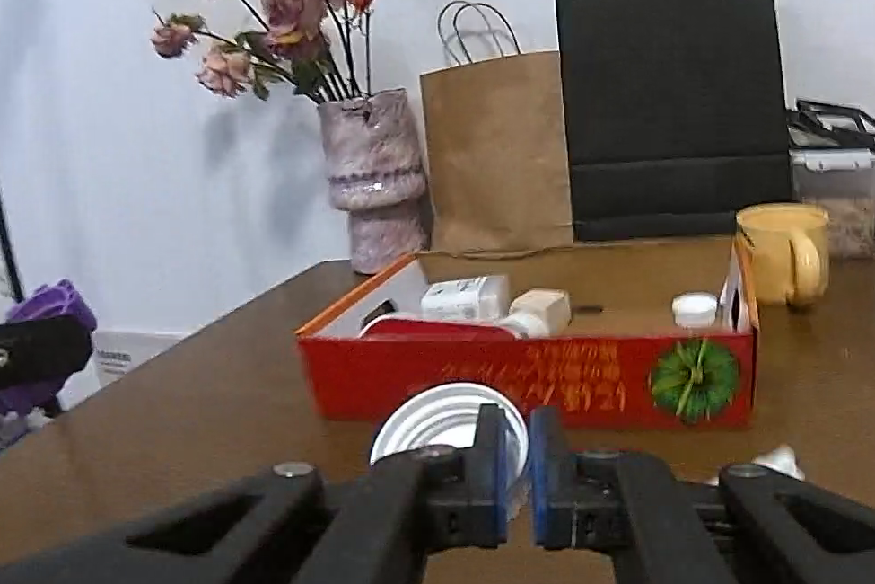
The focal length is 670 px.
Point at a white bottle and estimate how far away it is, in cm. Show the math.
Pixel: (466, 298)
Endpoints: (421, 299), (508, 299)
Apparent size = 508 − 421 = 87 px
True size ≈ 8.2 cm
Depth = focal length × true size / apparent size = 670 × 8.2 / 87 = 63.1 cm
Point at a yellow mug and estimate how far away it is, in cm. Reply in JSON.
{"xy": [784, 253], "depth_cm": 59.1}
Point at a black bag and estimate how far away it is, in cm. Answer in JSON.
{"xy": [672, 110], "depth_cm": 72.0}
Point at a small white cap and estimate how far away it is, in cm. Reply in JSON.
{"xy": [696, 307], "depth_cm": 58.8}
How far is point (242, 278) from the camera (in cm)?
112.9
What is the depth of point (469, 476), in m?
0.099
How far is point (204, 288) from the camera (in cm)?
116.9
